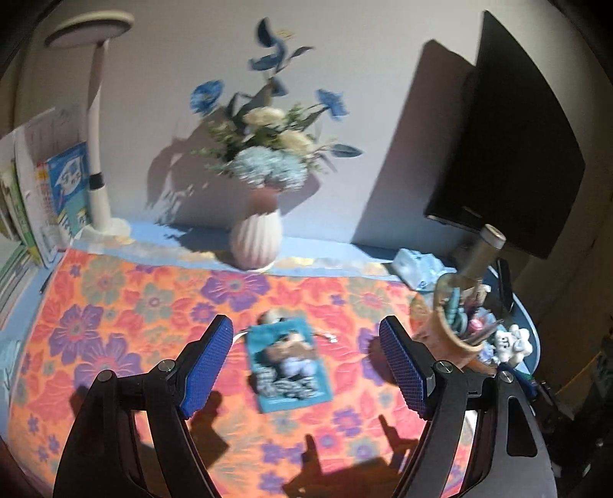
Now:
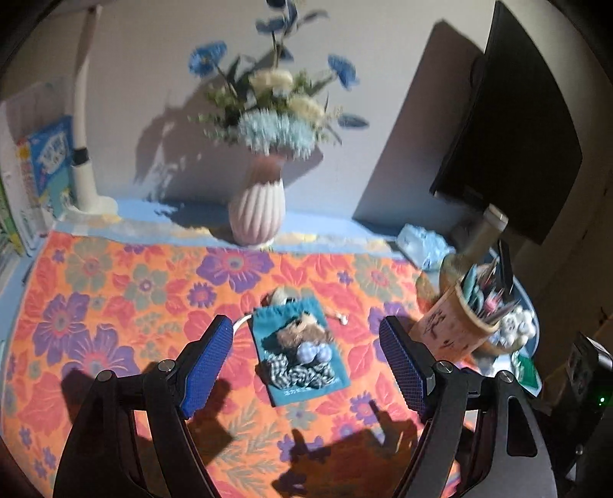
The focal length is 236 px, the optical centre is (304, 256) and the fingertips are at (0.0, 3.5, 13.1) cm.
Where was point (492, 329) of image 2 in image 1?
[475, 349]
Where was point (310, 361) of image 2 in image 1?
[294, 375]
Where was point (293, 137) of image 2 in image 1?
[285, 171]
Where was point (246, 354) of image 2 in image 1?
[239, 366]
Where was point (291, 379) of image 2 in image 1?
[278, 390]
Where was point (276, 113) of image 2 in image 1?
[269, 149]
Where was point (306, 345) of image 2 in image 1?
[291, 360]
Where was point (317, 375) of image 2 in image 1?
[302, 388]
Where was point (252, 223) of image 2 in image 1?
[251, 249]
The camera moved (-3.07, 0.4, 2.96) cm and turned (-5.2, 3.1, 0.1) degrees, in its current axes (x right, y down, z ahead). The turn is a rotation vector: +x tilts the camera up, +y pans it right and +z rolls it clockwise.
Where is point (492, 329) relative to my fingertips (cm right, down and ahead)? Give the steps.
Same point in image 1: (475, 349)
Lens distortion: too large to triangulate
Estimated depth: about 21.5 cm
Right of the camera: about 23.7 cm
Down from the camera: about 9.2 cm
From the fingertips = (right, down, depth) - fingertips = (23.7, 9.2, 21.5) - (0.0, 3.5, 13.1) = (23.7, 5.7, 8.4) cm
Between the fingers? no
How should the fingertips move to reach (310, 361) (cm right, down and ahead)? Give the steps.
Same point in image 1: (294, 375)
Lens distortion: small
Without the rotation = (294, 375) rotated by (5.2, -3.1, -0.1) degrees = (282, 350)
Parallax in x = 282 - 310 = -28 px
Pixels from centre = 282 - 304 = -22 px
Depth = (focal length * move right - pixels from centre * move ahead) / parallax = (236 * (-3.07) - (-22) * 2.96) / (-28) = (-724.52 - (-65.12)) / (-28) = -659.4 / (-28) = 23.6 cm
Right of the camera: about 0.6 cm
Down from the camera: about 11.4 cm
From the fingertips = (right, down, depth) - fingertips = (0.6, 11.4, 23.6) - (0.0, 3.5, 13.1) = (0.6, 7.9, 10.5) cm
Between the fingers? no
